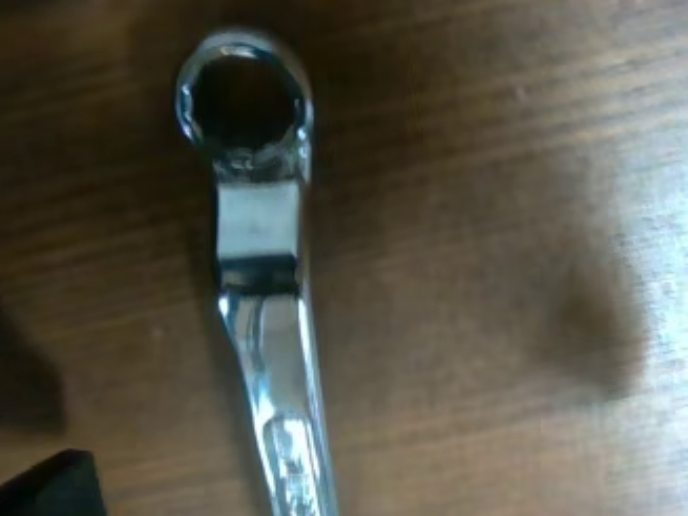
Q: Tell me how far it is between the spot at pixel x=503, y=420 and the spot at pixel x=497, y=333. Give it in centimeters.
A: 1.7 centimetres
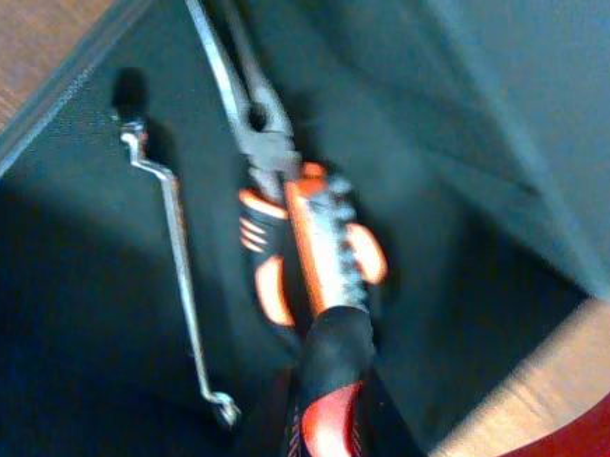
Q: Tell me how far it is between the spot at pixel x=182, y=263 and the spot at pixel x=396, y=112. Give it in centimeters.
A: 11.3 centimetres
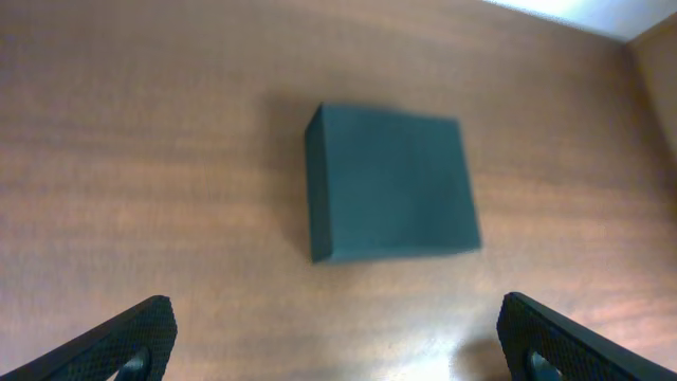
Q: Tell me how far it is between the spot at pixel x=96, y=34 and the spot at pixel x=570, y=266. Give it in centimeters.
A: 79.2 centimetres
